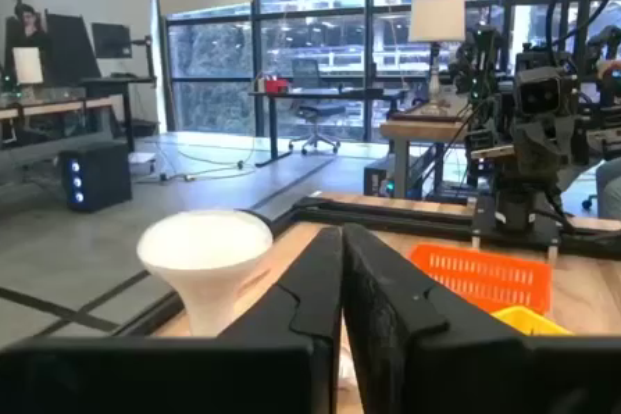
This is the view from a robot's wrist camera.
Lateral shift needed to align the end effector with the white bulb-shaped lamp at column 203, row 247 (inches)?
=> Left 3.1 in.
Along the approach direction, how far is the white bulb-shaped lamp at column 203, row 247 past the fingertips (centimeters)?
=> 17.0 cm.
